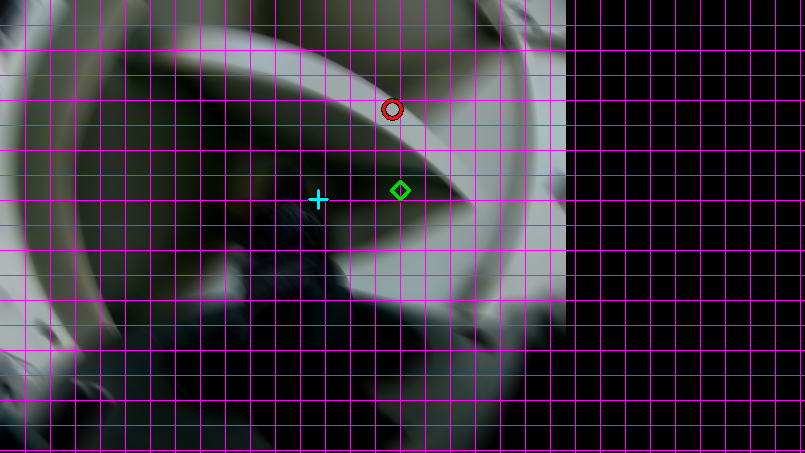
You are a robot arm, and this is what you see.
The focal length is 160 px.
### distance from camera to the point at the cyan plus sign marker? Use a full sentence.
Looking through the camera, the point at the cyan plus sign marker is about 18.0 inches away.

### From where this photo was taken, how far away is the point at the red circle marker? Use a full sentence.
From the viewpoint of this photo, the point at the red circle marker is 2.4 inches away.

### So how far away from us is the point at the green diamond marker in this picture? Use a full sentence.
From the viewpoint of this photo, the point at the green diamond marker is 7.7 inches away.

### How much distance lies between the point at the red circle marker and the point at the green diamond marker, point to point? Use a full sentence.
The point at the red circle marker and the point at the green diamond marker are 7.0 inches apart.

